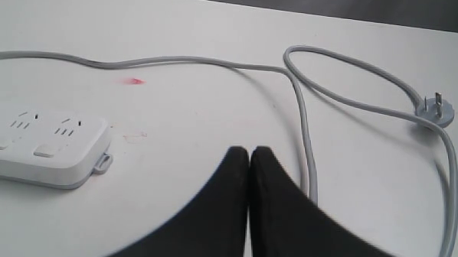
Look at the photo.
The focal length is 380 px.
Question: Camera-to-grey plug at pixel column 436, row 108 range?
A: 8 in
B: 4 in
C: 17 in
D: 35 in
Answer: C

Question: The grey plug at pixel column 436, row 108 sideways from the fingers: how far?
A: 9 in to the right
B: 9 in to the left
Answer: A

